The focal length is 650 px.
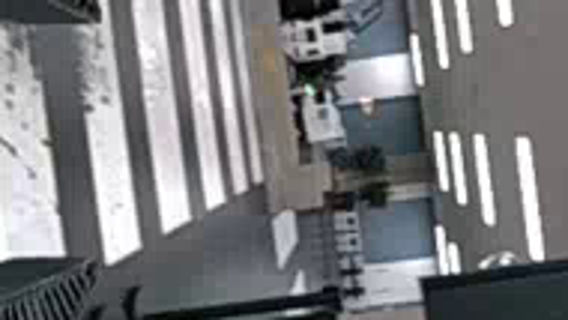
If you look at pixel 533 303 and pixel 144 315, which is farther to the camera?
pixel 144 315

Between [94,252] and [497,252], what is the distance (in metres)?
5.570

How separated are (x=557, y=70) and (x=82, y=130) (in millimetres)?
3626

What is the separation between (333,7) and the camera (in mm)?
7257

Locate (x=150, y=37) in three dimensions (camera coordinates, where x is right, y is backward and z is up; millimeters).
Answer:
(-690, -3389, 642)

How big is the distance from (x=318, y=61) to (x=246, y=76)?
1670mm

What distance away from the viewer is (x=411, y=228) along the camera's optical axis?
9.013m

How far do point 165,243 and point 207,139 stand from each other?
120.8 cm

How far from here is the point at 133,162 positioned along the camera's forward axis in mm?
2881

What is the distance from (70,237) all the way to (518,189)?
4794mm

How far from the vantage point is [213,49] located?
15.480ft

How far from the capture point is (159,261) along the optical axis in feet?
9.984

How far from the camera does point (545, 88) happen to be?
16.451 feet

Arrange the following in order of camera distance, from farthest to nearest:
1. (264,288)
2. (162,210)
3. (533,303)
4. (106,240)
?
(264,288)
(162,210)
(106,240)
(533,303)

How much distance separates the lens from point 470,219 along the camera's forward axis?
7.783m

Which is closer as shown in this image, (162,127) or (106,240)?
(106,240)

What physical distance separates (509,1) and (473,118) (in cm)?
205.9

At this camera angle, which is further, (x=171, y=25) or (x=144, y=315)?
(x=171, y=25)

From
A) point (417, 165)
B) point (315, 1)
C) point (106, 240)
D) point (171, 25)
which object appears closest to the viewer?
point (106, 240)

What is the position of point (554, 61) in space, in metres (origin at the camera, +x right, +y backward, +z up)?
(2.017, -4.711, 0.737)

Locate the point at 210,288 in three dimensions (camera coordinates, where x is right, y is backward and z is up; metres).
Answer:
(-0.417, -3.770, -0.738)

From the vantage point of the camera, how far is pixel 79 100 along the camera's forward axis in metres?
2.439

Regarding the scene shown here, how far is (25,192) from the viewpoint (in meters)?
1.984
